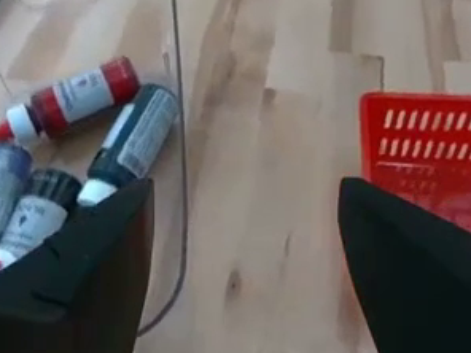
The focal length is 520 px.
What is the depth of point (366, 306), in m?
0.09
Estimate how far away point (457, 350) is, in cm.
6.7
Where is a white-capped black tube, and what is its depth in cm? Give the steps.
Position in the image: (126, 156)
Edges: (107, 138), (151, 162)
Apparent size = sqrt((151 - 107)^2 + (162 - 138)^2) = 50 px
Actual size: about 3.3 cm
Depth = focal length * actual size / apparent size = 520 * 3.3 / 50 = 34.3 cm
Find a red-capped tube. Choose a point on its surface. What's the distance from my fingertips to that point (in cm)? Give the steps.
Where the fingertips would meet: pixel (251, 196), depth: about 11.0 cm
Red-capped tube: pixel (97, 91), depth: about 36.9 cm
Forward = object depth - fingertip depth = 36.9 - 11.0 = 25.9 cm
Right of the fingertips: about -8.6 cm
Down from the fingertips: about -3.0 cm
Straight-line distance = sqrt(forward^2 + right^2 + down^2) = sqrt(25.9^2 + (-8.6)^2 + (-3.0)^2) = 27.5 cm
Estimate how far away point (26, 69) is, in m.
0.44
